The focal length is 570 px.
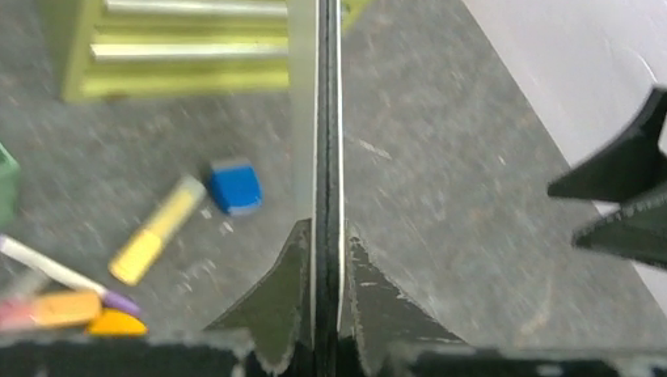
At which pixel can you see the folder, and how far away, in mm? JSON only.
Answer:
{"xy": [323, 43], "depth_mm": 104}

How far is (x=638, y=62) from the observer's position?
82.0 centimetres

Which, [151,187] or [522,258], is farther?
[522,258]

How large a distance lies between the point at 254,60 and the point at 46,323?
0.322m

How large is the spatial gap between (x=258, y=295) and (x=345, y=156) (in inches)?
22.58

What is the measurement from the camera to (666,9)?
775 millimetres

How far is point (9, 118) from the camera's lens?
1.614ft

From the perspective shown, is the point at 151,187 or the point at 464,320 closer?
the point at 151,187

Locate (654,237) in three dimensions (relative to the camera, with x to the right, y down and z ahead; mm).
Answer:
(212, 32, 372)

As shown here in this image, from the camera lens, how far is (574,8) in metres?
0.875

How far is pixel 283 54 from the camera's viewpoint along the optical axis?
0.596 meters

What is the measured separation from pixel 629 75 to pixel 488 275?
401 millimetres

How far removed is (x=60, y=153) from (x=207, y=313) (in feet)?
0.631

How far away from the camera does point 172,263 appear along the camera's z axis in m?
0.503

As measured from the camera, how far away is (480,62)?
2.988ft

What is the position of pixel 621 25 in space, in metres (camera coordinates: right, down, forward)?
(0.428, -0.243, 0.824)

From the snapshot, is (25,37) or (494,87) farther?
(494,87)

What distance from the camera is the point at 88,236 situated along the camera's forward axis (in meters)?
0.479
